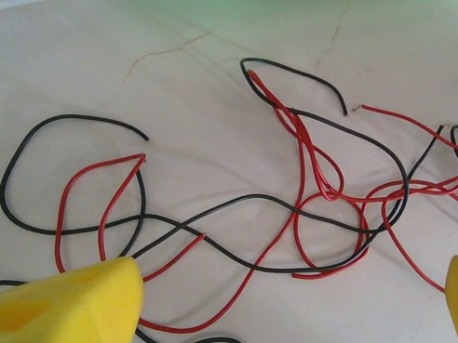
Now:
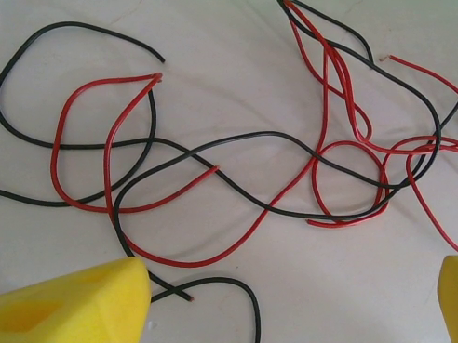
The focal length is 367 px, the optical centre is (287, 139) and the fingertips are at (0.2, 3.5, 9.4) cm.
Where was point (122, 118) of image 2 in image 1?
[115, 199]
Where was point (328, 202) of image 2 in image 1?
[311, 253]
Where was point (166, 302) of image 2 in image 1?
out of view
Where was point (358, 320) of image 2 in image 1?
out of view
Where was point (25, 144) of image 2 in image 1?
[31, 234]
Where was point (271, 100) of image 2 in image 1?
[250, 162]
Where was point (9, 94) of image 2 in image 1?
[14, 189]
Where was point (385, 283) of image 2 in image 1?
[372, 325]
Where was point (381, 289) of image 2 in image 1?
[368, 331]
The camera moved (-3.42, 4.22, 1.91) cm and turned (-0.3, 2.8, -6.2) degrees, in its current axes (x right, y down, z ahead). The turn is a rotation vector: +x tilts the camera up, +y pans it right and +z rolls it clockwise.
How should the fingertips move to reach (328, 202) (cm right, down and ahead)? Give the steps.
Match in image 1: (311, 253)
Lens distortion: small
With the camera's turn undone = (311, 253) rotated by (0.3, -2.8, 6.2) degrees = (281, 252)
Parallax in y = 252 - 202 = 50 px
Pixels from centre = 252 - 139 = 113 px
Depth = (focal length · move down - pixels from centre · move ahead) / parallax = (367 · 4.22 - 113 · 1.91) / 50 = (1548.74 - 215.83) / 50 = 1332.91 / 50 = 26.7 cm
Right of the camera = (x - centre x) · depth / focal length = (328 - 287) · 26.7 / 367 = 3.0 cm
Down from the camera = (y - centre y) · depth / focal length = (202 - 139) · 26.7 / 367 = 4.6 cm
Offset = (right, down, depth) - fingertips = (3.0, 4.6, 26.7) - (0.2, 3.5, 9.4) = (2.8, 1.1, 17.3) cm
Would the fingertips close on that exact spot? no
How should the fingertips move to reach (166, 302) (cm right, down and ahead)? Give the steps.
Match in image 1: out of view, so can't triangulate
Estimated depth ≈ 22.0 cm
Right of the camera = (x - centre x) · depth / focal length = (166 - 287) · 22.0 / 367 = -7.3 cm
Down from the camera = (y - centre y) · depth / focal length = (302 - 139) · 22.0 / 367 = 9.8 cm
Offset = (right, down, depth) - fingertips = (-7.3, 9.8, 22.0) - (0.2, 3.5, 9.4) = (-7.5, 6.3, 12.6) cm
Would the fingertips close on that exact spot? no
